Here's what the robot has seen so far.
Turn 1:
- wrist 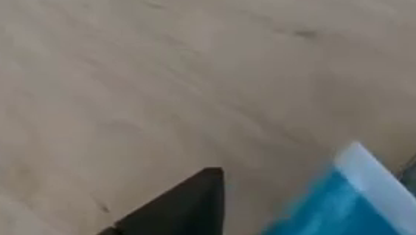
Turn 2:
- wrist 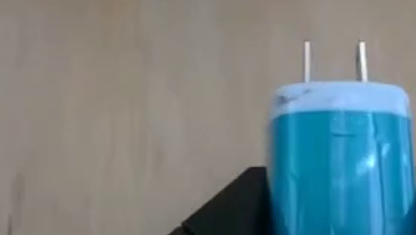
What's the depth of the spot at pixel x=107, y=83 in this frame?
approximately 14.6 cm

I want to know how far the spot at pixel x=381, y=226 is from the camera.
approximately 7.8 cm

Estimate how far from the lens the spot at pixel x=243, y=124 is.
approximately 14.4 cm

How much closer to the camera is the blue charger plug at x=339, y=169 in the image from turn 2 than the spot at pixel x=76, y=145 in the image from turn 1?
4.4 cm

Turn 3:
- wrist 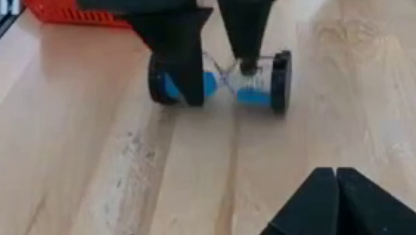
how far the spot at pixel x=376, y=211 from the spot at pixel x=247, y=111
approximately 28.6 cm

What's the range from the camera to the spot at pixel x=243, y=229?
approximately 28.0 cm

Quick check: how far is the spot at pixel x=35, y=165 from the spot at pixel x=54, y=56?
approximately 13.8 cm

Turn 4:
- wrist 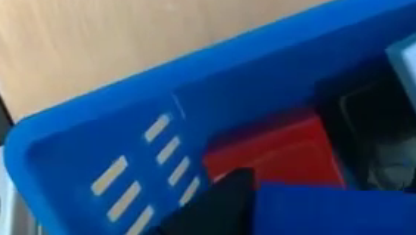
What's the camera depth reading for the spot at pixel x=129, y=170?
approximately 11.8 cm

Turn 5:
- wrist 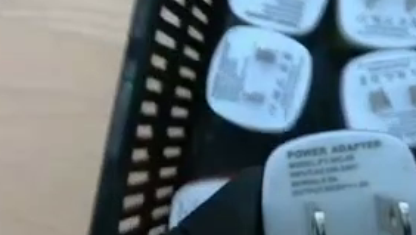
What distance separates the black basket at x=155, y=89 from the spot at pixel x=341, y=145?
approximately 7.8 cm

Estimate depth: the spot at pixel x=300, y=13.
approximately 14.6 cm

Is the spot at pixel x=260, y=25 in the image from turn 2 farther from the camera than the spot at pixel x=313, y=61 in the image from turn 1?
yep

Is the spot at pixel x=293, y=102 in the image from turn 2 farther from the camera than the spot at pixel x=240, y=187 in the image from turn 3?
nope

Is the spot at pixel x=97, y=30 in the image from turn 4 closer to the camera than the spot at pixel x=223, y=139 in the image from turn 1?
nope

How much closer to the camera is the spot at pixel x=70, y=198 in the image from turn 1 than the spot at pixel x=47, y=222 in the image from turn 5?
6.9 cm

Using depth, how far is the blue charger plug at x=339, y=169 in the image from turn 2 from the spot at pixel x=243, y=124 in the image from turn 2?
approximately 6.4 cm

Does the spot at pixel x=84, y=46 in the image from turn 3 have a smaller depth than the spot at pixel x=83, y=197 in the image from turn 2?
nope

